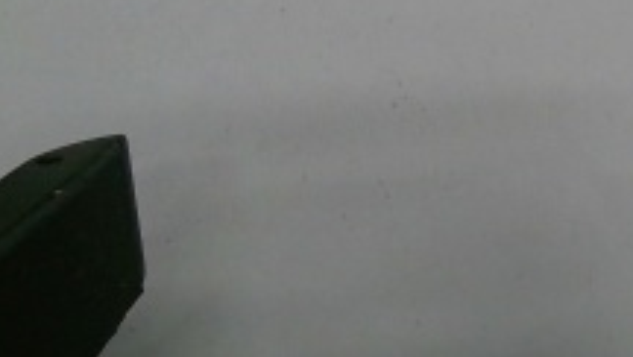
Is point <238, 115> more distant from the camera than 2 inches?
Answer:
yep
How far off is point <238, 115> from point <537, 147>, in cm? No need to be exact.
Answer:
approx 6 centimeters
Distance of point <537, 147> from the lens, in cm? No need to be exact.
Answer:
Depth: 13 centimeters.
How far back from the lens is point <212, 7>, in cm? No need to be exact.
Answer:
The depth is 14 centimeters.
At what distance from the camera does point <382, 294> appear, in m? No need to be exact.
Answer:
0.11 meters or so.
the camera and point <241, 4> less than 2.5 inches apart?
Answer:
nope
